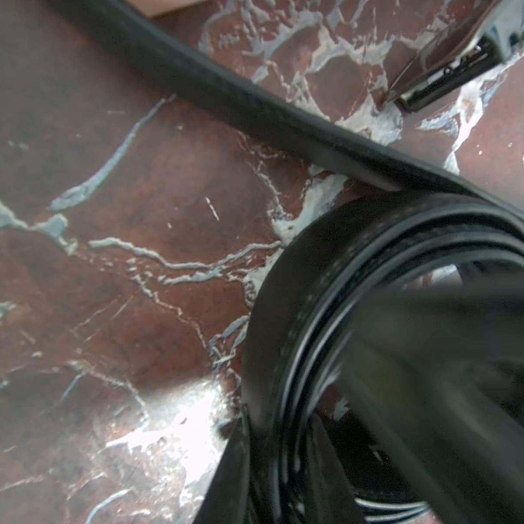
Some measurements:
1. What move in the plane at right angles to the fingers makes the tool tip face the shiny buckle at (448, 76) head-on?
59 mm to the right, then 95 mm up.
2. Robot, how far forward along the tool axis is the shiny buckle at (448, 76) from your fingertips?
Approximately 55 mm.
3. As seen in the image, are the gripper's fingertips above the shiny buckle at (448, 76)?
No.
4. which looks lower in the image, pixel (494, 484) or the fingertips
Pixel (494, 484).
